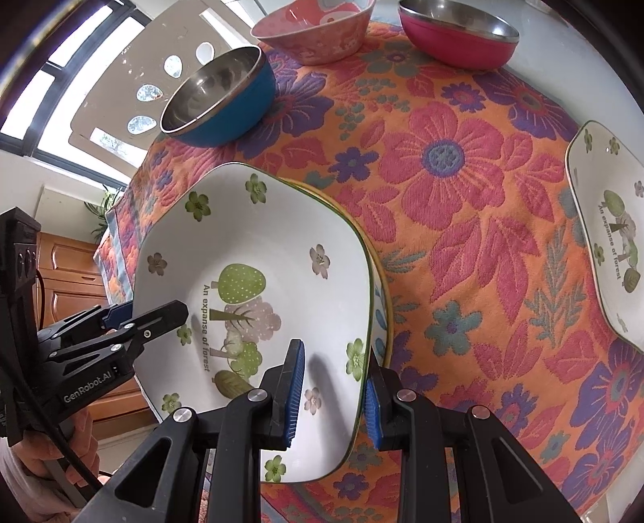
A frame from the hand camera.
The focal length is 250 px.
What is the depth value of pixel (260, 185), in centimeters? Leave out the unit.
12.2
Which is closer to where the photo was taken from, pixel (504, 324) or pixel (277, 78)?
pixel (504, 324)
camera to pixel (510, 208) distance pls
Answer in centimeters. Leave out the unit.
12.8
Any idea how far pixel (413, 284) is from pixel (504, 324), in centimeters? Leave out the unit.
6.6
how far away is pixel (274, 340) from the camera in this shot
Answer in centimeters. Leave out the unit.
14.3
